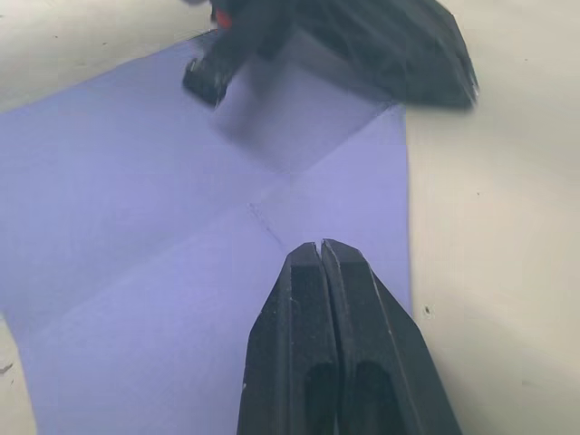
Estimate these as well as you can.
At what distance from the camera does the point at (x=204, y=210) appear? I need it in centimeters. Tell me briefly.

The point at (x=204, y=210) has a depth from the camera of 11.3 centimeters.

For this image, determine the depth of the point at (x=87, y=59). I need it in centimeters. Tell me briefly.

The point at (x=87, y=59) has a depth from the camera of 17.7 centimeters.

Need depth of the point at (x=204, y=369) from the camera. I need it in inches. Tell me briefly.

From where the picture was taken, the point at (x=204, y=369) is about 3.4 inches away.

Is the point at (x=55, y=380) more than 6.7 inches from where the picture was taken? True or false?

False

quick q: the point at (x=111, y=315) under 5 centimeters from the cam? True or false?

False

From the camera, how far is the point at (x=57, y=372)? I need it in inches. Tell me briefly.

The point at (x=57, y=372) has a depth from the camera of 3.4 inches.

